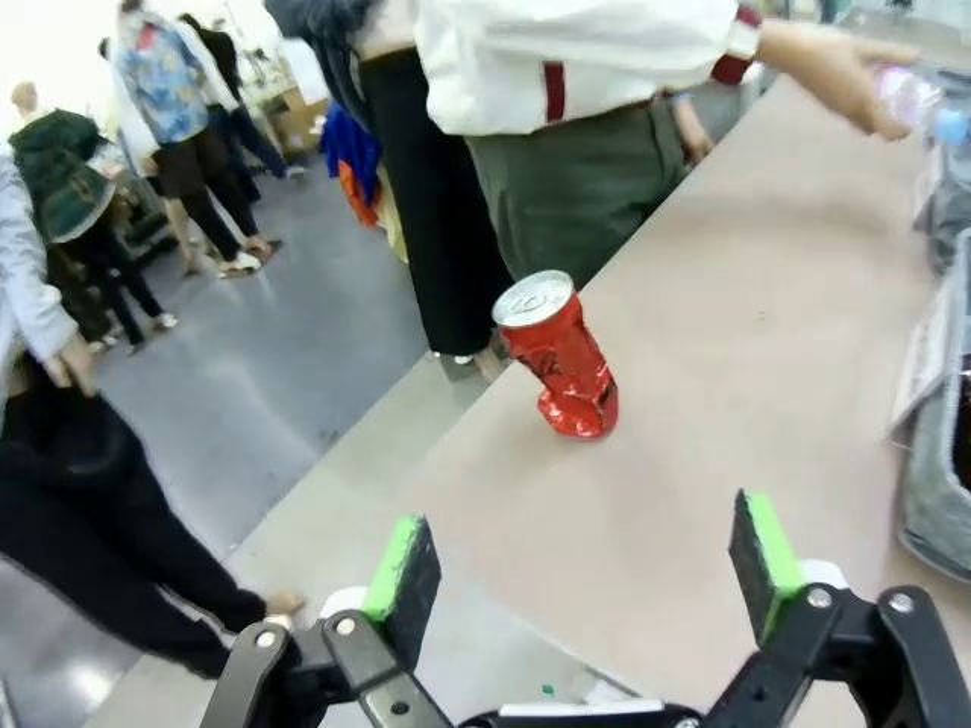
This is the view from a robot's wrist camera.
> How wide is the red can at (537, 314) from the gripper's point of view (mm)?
About 48 mm.
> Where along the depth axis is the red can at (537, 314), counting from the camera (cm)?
About 32.0 cm.
